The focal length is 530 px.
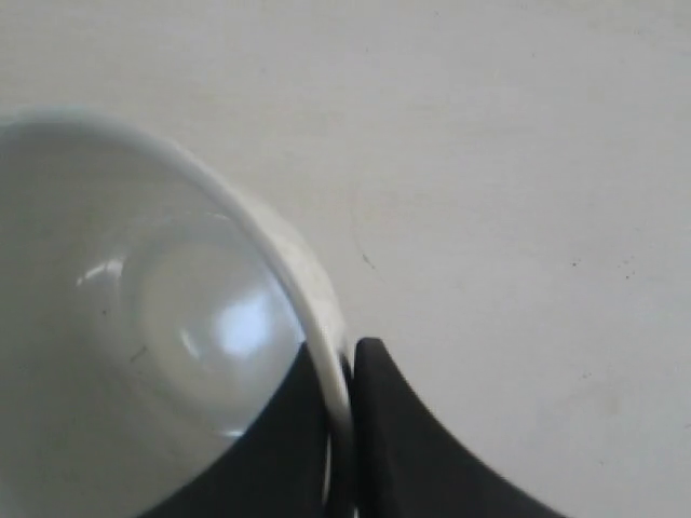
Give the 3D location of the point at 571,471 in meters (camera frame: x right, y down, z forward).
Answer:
(0.092, 0.095, 0.218)

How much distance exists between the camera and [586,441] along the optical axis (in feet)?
0.718

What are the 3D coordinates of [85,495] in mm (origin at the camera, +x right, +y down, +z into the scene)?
(-70, 70, 146)

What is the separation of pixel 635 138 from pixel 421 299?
109 millimetres

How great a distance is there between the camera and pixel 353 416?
0.098m

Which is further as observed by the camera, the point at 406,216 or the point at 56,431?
the point at 406,216

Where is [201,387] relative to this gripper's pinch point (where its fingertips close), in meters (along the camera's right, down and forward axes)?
(-0.044, 0.015, 0.047)

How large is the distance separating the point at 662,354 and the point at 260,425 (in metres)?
0.202

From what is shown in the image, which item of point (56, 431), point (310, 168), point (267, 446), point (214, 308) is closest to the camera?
point (267, 446)

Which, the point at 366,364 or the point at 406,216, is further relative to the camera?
the point at 406,216

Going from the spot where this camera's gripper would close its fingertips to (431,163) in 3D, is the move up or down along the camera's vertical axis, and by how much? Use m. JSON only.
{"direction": "up", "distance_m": 0.062}

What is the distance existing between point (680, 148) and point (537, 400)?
0.391 feet

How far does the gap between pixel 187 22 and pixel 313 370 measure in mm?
161

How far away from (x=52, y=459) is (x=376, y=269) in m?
0.124

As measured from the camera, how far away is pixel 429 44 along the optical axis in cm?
21.3

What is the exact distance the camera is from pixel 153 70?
0.205 m

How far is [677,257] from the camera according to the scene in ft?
0.726

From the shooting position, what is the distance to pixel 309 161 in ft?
0.690

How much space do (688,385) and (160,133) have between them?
237 mm

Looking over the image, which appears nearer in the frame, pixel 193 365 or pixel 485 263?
pixel 193 365

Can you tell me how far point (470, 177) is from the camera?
21.5 cm

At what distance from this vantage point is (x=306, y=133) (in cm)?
21.0

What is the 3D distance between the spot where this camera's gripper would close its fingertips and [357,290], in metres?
0.093

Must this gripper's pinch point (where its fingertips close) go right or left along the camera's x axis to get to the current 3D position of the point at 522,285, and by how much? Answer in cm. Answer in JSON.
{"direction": "right", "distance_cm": 7.3}

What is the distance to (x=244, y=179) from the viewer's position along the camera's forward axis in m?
0.208

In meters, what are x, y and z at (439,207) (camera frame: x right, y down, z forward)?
(0.039, -0.012, 0.214)

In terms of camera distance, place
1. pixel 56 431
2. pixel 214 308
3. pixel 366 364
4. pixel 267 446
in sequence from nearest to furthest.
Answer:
pixel 267 446
pixel 366 364
pixel 56 431
pixel 214 308
